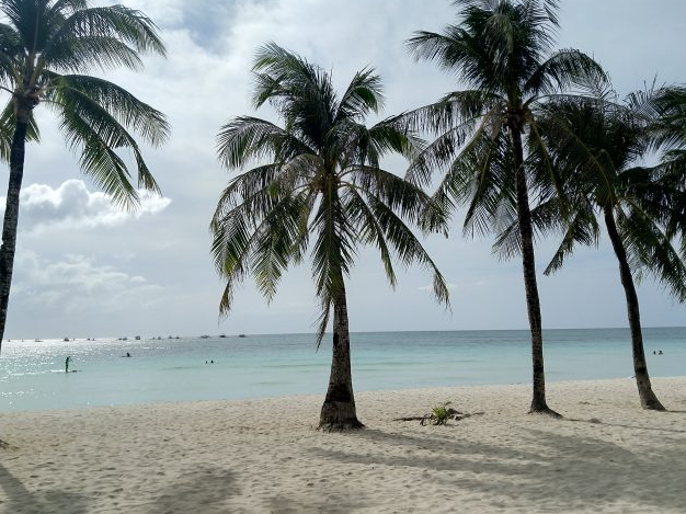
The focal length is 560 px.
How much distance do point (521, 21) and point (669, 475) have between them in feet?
32.4

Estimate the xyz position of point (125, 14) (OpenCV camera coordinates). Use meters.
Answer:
(-4.06, -4.52, 10.50)

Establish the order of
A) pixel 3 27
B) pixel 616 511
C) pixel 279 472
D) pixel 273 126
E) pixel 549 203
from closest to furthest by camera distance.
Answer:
1. pixel 616 511
2. pixel 279 472
3. pixel 3 27
4. pixel 273 126
5. pixel 549 203

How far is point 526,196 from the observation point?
12541mm

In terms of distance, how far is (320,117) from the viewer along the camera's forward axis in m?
11.7

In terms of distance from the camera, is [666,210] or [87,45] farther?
[666,210]

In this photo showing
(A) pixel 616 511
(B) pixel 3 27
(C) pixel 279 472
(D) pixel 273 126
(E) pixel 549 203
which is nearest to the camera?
(A) pixel 616 511

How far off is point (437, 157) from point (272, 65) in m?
4.20

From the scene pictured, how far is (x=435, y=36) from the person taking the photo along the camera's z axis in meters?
12.8

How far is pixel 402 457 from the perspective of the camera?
857 centimetres

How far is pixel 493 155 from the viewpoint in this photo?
42.7ft

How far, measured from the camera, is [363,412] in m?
14.5

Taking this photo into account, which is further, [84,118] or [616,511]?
[84,118]

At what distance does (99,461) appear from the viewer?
8.40 metres

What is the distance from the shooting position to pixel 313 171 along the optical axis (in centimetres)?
1122

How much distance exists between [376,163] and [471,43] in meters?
3.66

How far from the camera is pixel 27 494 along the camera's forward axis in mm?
6571

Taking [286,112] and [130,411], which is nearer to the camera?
[286,112]

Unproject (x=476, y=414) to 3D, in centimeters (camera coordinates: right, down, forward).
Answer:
(322, 382, 1354)

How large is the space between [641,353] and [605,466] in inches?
254

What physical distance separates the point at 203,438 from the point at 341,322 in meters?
3.45

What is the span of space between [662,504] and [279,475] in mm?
4492

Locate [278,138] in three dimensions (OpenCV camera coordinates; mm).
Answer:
(-1353, -2500, 11852)
